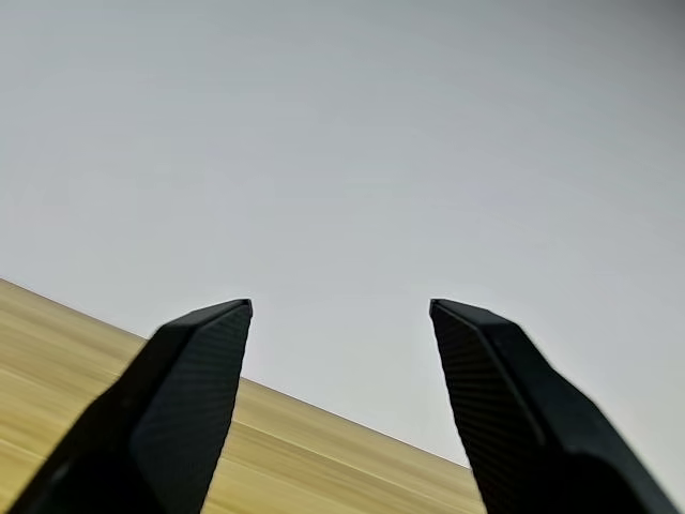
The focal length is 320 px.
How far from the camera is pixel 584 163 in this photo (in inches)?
26.65

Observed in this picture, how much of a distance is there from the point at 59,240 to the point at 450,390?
88.3cm

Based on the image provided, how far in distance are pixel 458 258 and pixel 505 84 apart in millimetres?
369

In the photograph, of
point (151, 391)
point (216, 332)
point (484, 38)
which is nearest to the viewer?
point (151, 391)

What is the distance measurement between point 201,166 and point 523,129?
2.213ft

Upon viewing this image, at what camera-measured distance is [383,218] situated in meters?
0.686

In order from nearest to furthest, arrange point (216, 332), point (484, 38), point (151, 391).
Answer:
point (151, 391) → point (216, 332) → point (484, 38)

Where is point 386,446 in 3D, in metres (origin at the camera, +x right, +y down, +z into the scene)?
(0.089, 0.340, 0.653)

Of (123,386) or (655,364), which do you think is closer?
(123,386)

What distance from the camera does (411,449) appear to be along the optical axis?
68.6cm

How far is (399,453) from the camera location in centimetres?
64.1

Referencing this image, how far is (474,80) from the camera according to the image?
2.191 feet

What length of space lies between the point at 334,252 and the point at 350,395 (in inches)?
12.23

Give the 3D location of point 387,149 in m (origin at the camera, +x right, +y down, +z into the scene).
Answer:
(0.094, -0.264, 0.674)

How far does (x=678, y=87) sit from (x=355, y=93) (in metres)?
0.696

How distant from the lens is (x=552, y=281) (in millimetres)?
694

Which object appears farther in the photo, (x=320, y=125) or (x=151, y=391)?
(x=320, y=125)

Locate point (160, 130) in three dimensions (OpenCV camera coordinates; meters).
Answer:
(-0.382, -0.306, 0.682)

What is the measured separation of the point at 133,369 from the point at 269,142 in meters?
0.690

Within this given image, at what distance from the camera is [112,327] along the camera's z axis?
0.699 meters

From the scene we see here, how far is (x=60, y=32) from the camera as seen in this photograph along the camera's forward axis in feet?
2.167

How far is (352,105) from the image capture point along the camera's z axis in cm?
66.8

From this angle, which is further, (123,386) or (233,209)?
(233,209)
